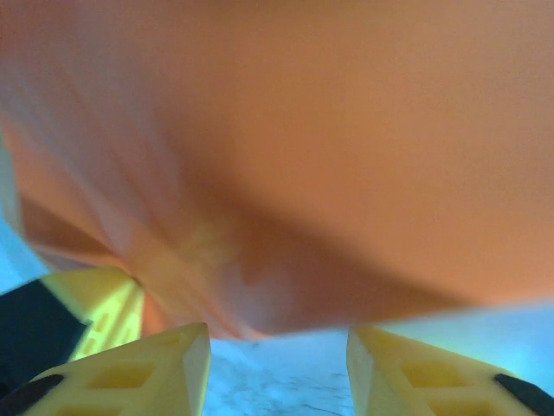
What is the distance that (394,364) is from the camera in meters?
0.069

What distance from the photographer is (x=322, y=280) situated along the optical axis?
0.100 metres

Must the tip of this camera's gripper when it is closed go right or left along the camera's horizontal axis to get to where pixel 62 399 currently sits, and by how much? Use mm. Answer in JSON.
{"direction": "left", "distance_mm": 37}

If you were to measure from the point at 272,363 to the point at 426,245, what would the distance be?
0.292ft

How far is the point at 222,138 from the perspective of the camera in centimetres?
10.1

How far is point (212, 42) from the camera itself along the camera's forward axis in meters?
0.089

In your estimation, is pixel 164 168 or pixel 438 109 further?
pixel 164 168

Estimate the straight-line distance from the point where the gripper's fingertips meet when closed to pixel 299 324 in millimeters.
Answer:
22

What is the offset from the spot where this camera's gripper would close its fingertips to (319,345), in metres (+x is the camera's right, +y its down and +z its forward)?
(0.013, 0.008, 0.017)

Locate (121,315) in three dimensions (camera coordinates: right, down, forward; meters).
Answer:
(-0.082, 0.055, 0.179)

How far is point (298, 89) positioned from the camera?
79 mm

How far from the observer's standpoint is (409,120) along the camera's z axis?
0.218ft

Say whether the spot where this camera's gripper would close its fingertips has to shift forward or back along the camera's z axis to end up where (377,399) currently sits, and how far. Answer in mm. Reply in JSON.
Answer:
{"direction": "back", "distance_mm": 25}

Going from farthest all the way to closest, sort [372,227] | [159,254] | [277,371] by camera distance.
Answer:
[159,254], [277,371], [372,227]

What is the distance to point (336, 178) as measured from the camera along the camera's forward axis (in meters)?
0.083

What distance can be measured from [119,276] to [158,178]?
7.8 cm

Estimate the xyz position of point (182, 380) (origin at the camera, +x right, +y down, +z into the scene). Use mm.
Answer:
(-20, 36, 71)

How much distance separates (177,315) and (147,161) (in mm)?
90

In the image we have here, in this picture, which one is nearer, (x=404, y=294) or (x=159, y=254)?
(x=404, y=294)

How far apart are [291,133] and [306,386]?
0.310 feet

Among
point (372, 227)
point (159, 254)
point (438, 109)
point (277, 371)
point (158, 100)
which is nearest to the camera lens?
point (438, 109)

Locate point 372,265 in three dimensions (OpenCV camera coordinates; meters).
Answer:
(0.025, 0.014, 0.087)

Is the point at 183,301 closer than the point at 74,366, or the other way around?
the point at 74,366

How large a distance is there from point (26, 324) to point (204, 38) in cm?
14.6

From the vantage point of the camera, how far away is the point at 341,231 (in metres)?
0.089

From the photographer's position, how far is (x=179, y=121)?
0.110m

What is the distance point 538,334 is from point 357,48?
2.57 inches
